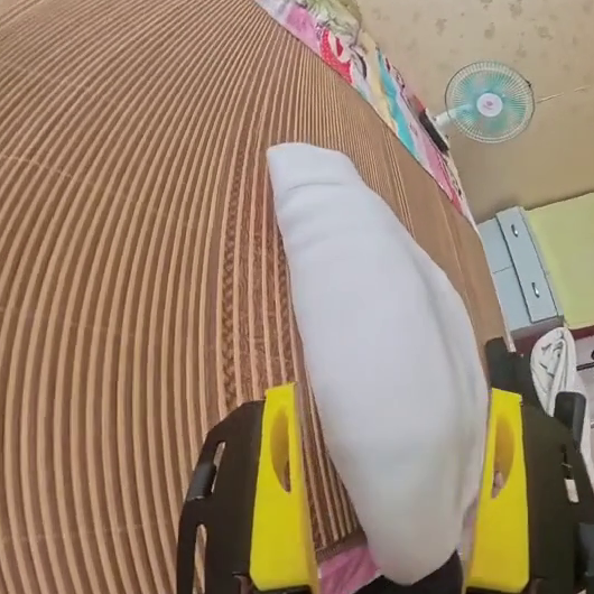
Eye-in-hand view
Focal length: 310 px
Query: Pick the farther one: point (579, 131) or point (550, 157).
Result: Point (550, 157).
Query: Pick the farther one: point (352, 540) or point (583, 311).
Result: Point (583, 311).
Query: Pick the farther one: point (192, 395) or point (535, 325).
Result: Point (535, 325).
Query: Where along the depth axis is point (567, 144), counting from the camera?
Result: 148 centimeters.
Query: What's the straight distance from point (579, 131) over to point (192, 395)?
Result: 241 centimeters.
